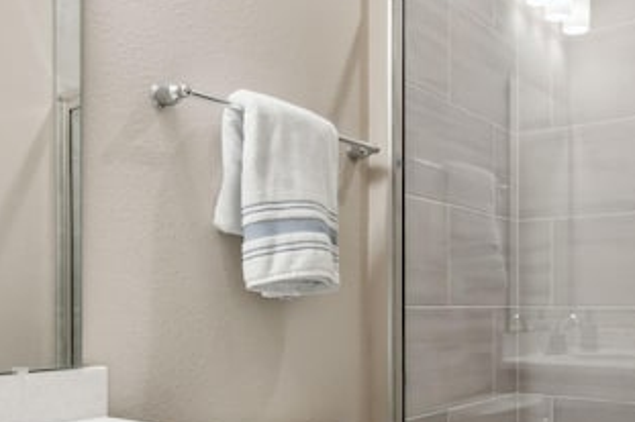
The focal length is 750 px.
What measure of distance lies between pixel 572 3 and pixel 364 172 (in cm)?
63

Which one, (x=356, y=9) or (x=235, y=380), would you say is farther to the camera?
(x=356, y=9)

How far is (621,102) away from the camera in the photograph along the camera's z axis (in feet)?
5.73

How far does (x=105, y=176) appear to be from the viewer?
1.25m

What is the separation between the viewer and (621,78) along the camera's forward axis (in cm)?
175

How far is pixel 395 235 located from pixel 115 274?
820 millimetres

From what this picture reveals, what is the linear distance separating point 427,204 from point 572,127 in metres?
0.40

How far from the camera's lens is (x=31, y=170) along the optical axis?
3.82 feet

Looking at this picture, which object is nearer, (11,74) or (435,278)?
(11,74)

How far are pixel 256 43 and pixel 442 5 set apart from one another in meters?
0.57

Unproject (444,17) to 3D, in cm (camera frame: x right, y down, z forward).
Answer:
(32, -47, 190)

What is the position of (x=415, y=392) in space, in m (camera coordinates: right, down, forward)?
(0.25, 0.46, 1.82)

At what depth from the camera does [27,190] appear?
115cm

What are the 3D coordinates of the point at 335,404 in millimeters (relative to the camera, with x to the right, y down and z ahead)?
(43, 453, 1704)

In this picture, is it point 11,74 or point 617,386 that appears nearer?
point 11,74

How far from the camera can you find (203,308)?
4.55ft

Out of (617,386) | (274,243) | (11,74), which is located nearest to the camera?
(11,74)

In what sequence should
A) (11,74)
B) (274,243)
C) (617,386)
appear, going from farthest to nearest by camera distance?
(617,386), (274,243), (11,74)

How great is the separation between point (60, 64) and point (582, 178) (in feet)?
3.92

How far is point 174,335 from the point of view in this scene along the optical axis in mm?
1325

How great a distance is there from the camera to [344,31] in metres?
1.85

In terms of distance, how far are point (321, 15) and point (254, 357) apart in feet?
2.63

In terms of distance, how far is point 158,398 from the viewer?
50.8 inches
